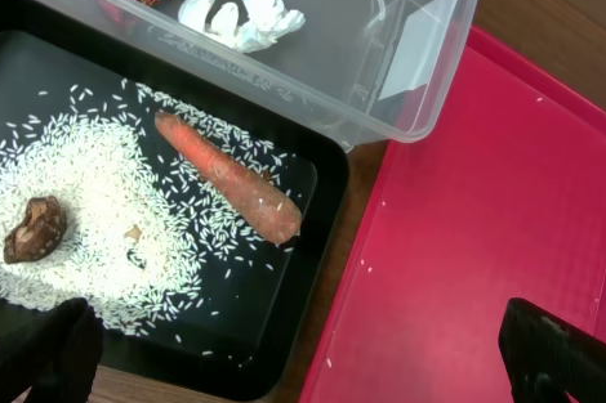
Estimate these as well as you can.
need to line the fingers up with the black tray near [7, 49], which way, left or right?
left
What's the remaining forward stroke to the black tray near [7, 49] (metres)? Number only.
0.217
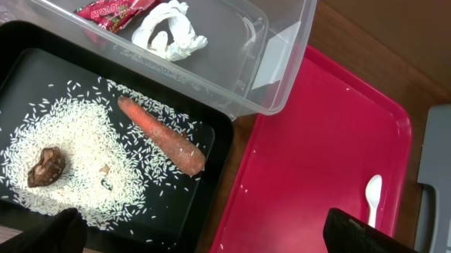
need to line the fingers up with the black tray near [29, 59], which way, left or right?
left
What's the remaining forward stroke to the black tray near [29, 59] (metres)? Number only.
0.216
